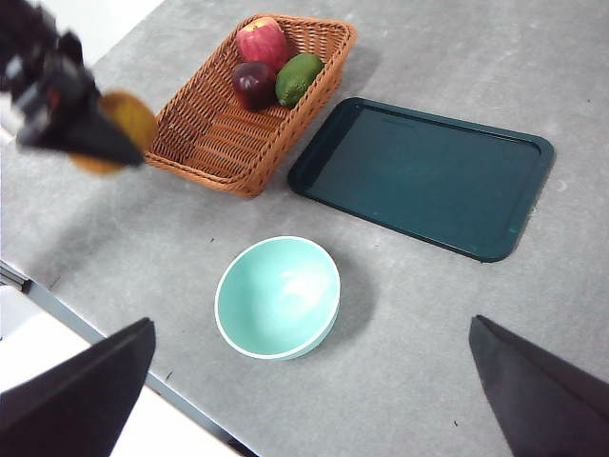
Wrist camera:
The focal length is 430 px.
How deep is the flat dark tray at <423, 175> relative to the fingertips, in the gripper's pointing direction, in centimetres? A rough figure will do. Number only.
37
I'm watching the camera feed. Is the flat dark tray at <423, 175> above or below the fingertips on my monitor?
above
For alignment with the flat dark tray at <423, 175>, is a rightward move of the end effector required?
yes
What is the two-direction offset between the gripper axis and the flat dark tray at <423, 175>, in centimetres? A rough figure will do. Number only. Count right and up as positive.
13, -5
